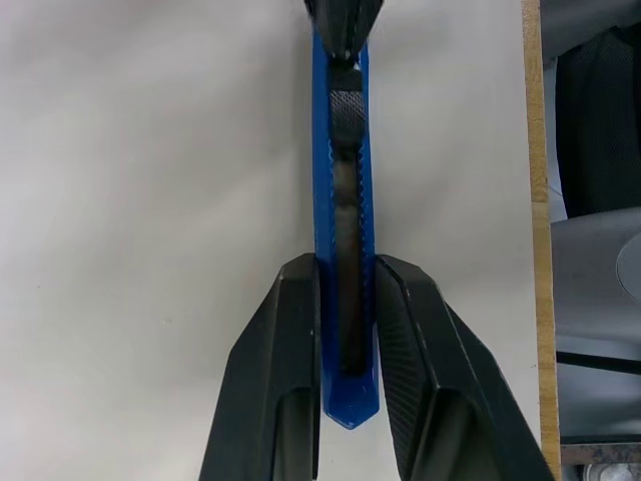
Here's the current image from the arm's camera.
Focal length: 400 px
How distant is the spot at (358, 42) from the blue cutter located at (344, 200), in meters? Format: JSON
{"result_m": 0.038}
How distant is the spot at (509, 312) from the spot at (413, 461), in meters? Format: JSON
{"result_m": 0.057}
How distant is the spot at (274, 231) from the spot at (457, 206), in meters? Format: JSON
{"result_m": 0.051}
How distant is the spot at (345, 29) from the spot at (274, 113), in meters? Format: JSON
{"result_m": 0.031}
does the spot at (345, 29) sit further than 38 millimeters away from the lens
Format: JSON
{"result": true}
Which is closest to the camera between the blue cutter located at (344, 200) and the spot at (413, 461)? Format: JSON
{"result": "spot at (413, 461)"}
